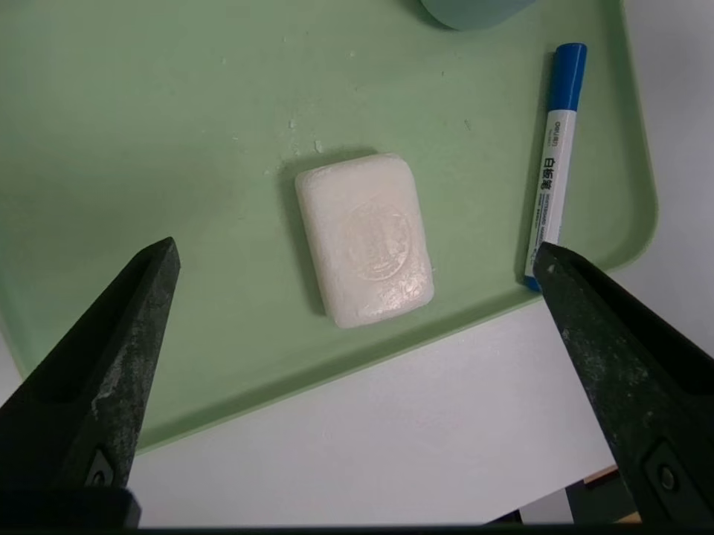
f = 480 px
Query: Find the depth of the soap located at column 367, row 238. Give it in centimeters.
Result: about 24.9 cm
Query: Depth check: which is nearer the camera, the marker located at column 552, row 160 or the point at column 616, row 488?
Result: the marker located at column 552, row 160
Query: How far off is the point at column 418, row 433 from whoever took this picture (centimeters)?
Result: about 30.3 cm
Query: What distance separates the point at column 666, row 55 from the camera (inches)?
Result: about 12.6 in
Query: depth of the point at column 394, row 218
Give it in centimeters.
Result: about 25.2 cm
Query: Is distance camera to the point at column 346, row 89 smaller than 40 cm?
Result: yes
